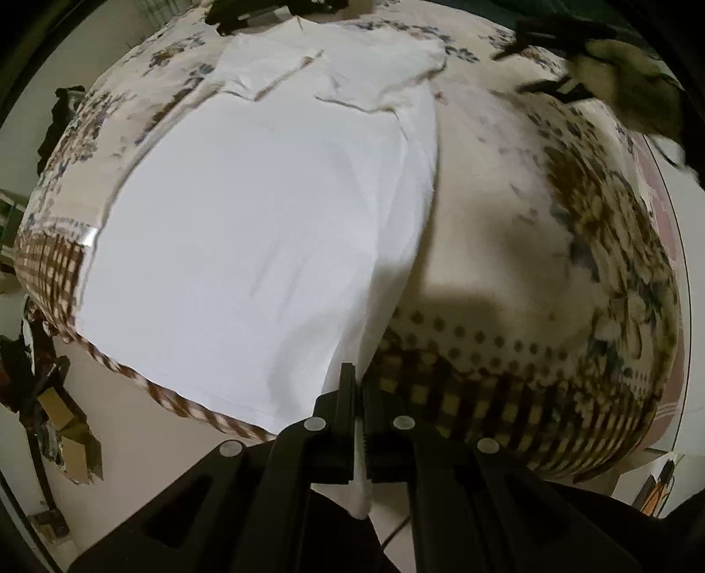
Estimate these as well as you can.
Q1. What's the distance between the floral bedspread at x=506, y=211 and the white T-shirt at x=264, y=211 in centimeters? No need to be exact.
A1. That's roughly 23 centimeters.

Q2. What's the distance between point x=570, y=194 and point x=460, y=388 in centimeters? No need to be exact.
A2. That's roughly 26 centimeters.

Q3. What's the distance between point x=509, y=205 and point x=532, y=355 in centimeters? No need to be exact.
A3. That's roughly 14 centimeters.

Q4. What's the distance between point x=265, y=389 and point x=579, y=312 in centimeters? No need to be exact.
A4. That's roughly 30 centimeters.

